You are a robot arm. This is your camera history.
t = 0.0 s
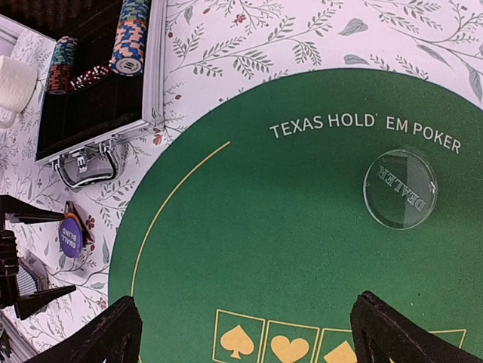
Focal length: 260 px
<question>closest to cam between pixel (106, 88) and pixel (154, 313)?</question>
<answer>Pixel (154, 313)</answer>
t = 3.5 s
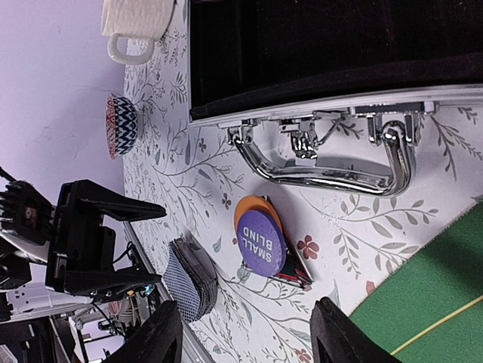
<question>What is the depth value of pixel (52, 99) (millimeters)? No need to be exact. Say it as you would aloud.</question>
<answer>Four hundred ninety-two millimetres</answer>
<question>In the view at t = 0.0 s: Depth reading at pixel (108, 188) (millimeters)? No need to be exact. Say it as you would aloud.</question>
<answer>Two hundred fifty-seven millimetres</answer>
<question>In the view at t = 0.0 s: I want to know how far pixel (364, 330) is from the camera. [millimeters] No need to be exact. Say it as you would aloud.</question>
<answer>Eighty-one millimetres</answer>
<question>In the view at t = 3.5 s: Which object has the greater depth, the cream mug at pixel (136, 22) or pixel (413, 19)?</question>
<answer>The cream mug at pixel (136, 22)</answer>
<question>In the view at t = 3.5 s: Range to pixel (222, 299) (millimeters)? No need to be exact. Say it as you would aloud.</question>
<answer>Two hundred sixty-one millimetres</answer>
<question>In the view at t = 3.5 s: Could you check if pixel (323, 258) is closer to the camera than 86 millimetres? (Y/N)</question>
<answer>N</answer>
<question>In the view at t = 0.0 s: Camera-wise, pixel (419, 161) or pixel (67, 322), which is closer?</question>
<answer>Pixel (419, 161)</answer>
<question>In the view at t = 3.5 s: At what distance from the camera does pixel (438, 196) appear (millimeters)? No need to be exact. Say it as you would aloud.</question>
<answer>Eighty-nine millimetres</answer>
